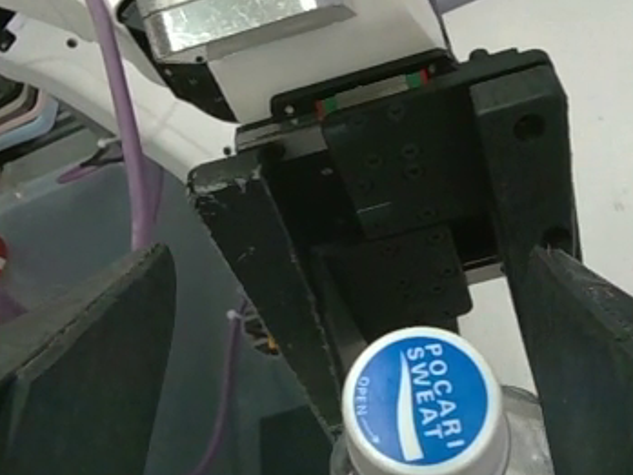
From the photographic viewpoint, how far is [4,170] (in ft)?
3.373

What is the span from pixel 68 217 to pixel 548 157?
789 mm

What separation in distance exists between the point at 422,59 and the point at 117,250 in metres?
0.674

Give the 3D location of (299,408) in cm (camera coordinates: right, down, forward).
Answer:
(-1.2, 13.0, 62.2)

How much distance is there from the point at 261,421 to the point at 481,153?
0.474 m

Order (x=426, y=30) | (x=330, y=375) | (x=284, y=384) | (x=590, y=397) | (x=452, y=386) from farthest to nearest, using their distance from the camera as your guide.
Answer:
(x=284, y=384) → (x=330, y=375) → (x=426, y=30) → (x=452, y=386) → (x=590, y=397)

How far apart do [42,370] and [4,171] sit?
100.8 centimetres

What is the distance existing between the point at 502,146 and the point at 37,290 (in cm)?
75.9

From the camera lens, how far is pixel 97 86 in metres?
0.500

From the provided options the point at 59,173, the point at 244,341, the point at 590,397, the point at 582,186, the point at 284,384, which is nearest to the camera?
the point at 590,397

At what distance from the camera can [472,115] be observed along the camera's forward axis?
0.202 m

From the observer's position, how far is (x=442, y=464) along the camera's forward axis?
0.142 meters

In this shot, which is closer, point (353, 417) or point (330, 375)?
point (353, 417)

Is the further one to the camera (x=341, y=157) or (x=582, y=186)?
(x=582, y=186)

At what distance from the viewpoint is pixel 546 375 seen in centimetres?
12.7

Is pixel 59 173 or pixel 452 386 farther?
pixel 59 173

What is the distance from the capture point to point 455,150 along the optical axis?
21.0 centimetres

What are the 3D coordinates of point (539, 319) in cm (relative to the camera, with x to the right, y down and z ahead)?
(3.8, 1.4, 13.2)

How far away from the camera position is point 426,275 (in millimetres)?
246

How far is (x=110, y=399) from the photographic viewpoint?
0.111 m

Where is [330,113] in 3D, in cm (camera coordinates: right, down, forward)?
(0.4, -3.2, 20.3)

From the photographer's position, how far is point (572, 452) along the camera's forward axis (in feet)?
0.373

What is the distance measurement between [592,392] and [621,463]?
0.013 metres
